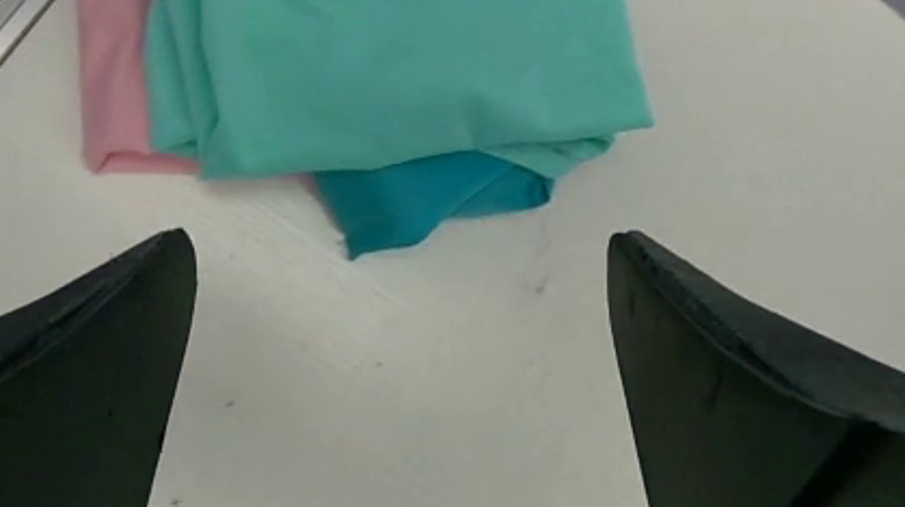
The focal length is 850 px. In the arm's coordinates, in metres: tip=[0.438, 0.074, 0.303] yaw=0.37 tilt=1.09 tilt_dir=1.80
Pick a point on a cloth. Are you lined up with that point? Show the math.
Cloth: at (467, 31)
Spot straight below the gripper: (271, 286)
Gap right in the image ≈ 0.073 m
Gap up in the image ≈ 0.112 m
Image right, in the arm's axes = (cos(yaw), sin(yaw)) = (cos(0.37), sin(0.37)) = (0.932, 0.362)
Image up, in the arm's axes = (-sin(yaw), cos(yaw)) = (-0.362, 0.932)
Move = gap right × image right + gap up × image up = 0.073 × (0.932, 0.362) + 0.112 × (-0.362, 0.932) = (0.027, 0.131) m
New position = tip + move = (0.438, 0.074) + (0.027, 0.131) = (0.465, 0.205) m
Length of the move = √(0.027² + 0.131²) = 0.134 m
Lined up (within 0.02 m)? 0.134 ≥ 0.02, so no
